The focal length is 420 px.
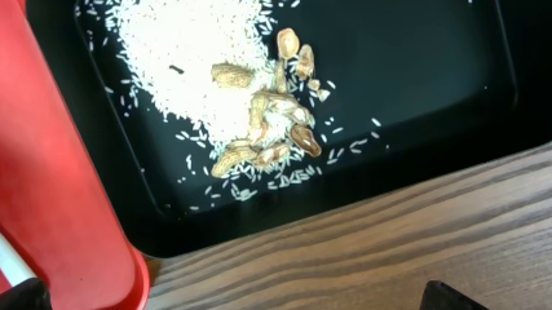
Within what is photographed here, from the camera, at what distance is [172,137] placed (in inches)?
10.88

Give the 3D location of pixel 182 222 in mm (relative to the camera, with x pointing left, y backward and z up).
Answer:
(66, -290, -47)

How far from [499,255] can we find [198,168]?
0.214 m

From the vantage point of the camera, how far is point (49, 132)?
27.7cm

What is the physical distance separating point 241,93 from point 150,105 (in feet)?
0.200

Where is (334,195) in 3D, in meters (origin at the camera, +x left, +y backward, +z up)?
(-0.036, -0.270, -0.026)

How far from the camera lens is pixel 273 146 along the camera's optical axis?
0.904ft

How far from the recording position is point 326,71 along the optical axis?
0.870ft

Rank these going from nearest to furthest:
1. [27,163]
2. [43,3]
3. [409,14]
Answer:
1. [43,3]
2. [409,14]
3. [27,163]

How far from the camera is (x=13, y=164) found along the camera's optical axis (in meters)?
0.282

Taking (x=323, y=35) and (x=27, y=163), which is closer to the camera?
(x=323, y=35)

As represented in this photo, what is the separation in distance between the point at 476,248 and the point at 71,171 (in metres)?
0.285

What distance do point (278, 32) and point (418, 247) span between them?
0.570ft

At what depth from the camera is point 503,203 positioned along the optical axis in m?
0.292

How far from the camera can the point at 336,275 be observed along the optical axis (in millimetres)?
307

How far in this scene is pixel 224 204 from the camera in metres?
0.290

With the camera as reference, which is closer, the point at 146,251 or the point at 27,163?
the point at 146,251

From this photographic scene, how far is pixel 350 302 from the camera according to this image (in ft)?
1.025

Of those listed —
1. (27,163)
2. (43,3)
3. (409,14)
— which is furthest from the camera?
(27,163)

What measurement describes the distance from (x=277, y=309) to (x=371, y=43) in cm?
19.9

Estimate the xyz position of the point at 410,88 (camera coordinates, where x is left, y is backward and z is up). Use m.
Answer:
(-0.083, -0.269, 0.042)

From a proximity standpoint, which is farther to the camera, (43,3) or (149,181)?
(149,181)

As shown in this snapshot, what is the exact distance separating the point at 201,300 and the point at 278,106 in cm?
15.8
